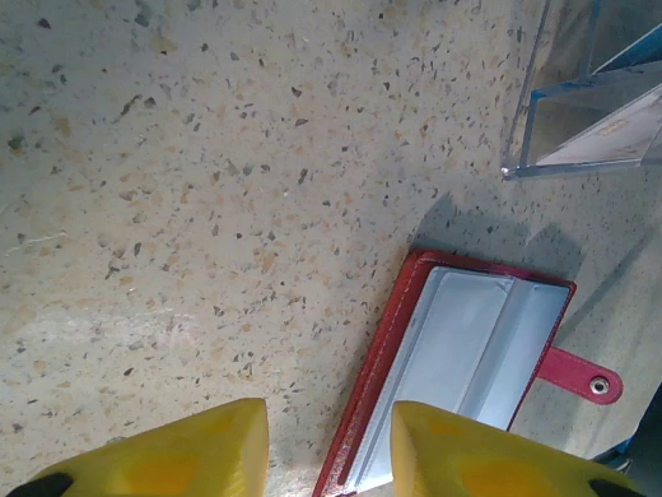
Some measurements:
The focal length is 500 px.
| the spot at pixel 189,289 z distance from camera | 12 cm |
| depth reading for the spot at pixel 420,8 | 14 cm |
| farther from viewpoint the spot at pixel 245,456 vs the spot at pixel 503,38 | the spot at pixel 503,38 |
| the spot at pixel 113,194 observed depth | 10 cm |
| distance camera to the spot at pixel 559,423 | 38 cm |
